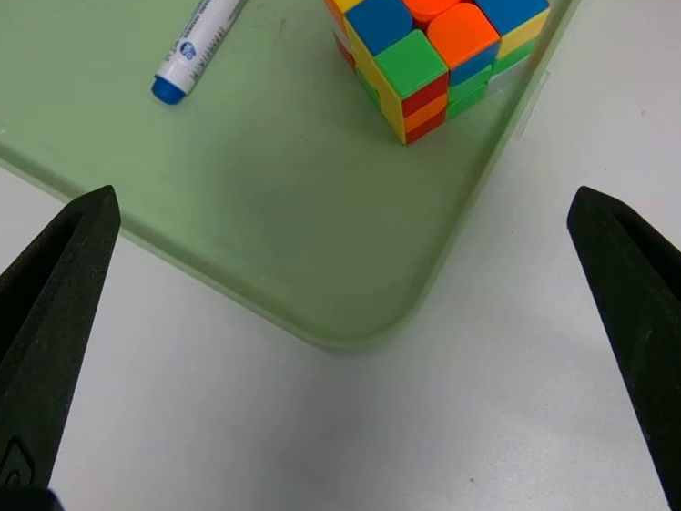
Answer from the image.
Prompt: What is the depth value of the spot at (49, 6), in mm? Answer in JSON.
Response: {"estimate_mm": 271}

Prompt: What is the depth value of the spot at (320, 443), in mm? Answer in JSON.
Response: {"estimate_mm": 242}

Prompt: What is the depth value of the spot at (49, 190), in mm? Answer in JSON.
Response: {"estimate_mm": 256}

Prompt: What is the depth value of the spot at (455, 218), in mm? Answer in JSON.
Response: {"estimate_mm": 241}

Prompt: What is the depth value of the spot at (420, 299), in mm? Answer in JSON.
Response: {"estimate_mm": 238}

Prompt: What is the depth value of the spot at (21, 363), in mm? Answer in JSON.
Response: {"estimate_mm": 73}

